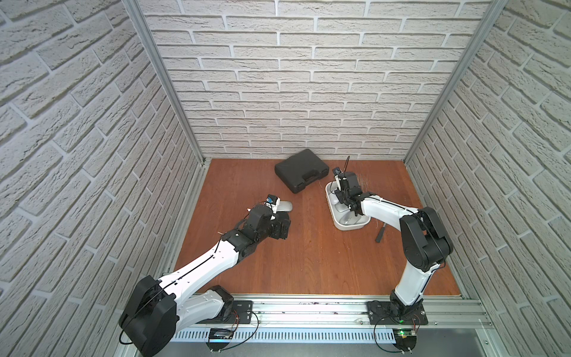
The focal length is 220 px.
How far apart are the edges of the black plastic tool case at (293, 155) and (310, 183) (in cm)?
19.5
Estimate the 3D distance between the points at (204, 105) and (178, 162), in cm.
29.9
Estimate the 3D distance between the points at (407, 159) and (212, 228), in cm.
110.0
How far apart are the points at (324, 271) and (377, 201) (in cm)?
37.8
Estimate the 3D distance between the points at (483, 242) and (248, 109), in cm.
108.3
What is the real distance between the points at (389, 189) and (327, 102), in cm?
54.3
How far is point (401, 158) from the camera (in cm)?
126.6
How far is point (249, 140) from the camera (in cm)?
117.5
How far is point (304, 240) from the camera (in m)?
0.93
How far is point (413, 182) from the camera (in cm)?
120.4
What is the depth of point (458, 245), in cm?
87.9
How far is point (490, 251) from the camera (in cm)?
73.5
